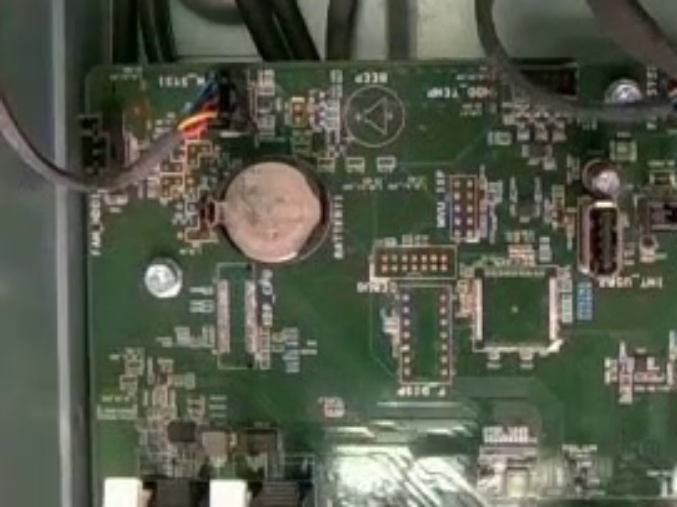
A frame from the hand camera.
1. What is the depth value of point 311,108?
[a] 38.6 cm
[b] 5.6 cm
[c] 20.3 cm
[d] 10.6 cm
[c] 20.3 cm
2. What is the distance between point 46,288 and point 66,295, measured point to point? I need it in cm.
0.6 cm
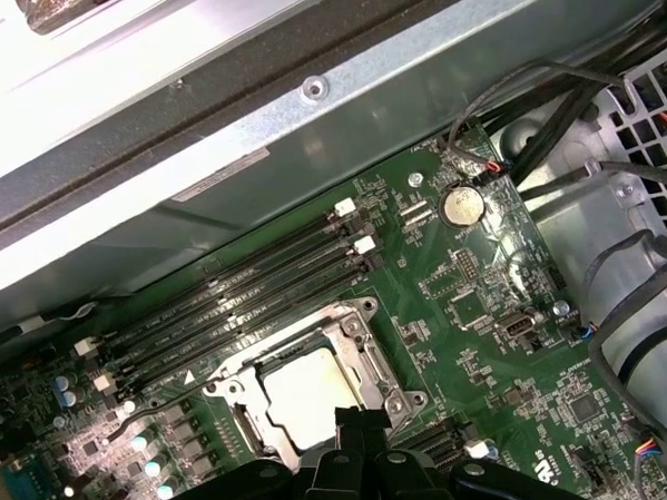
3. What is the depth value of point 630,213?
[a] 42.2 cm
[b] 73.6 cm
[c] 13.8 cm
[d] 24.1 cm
[d] 24.1 cm
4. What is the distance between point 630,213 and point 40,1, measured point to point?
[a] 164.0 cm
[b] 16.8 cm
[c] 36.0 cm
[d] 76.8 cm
[c] 36.0 cm
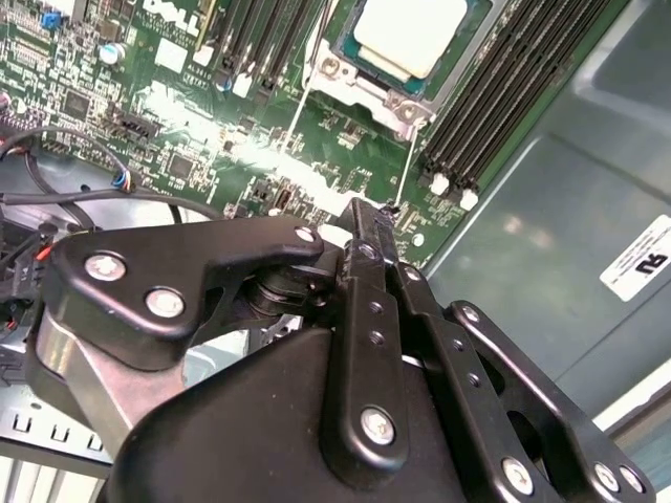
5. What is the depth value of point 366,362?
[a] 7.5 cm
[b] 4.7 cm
[a] 7.5 cm
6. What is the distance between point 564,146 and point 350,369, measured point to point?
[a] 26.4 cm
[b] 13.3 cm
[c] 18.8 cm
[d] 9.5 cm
[c] 18.8 cm
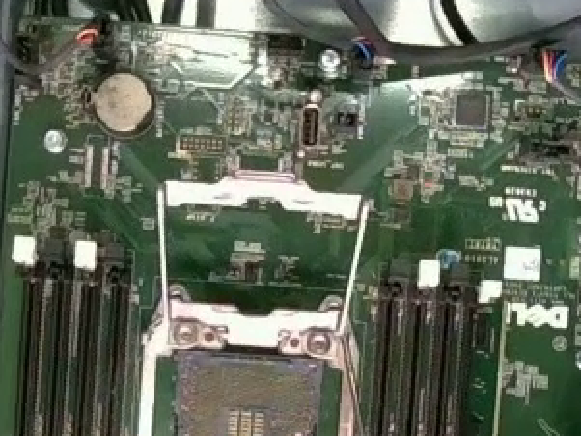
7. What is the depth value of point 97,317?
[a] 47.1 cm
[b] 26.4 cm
[b] 26.4 cm
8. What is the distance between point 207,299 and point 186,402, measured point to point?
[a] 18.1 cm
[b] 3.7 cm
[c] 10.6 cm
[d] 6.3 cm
[b] 3.7 cm
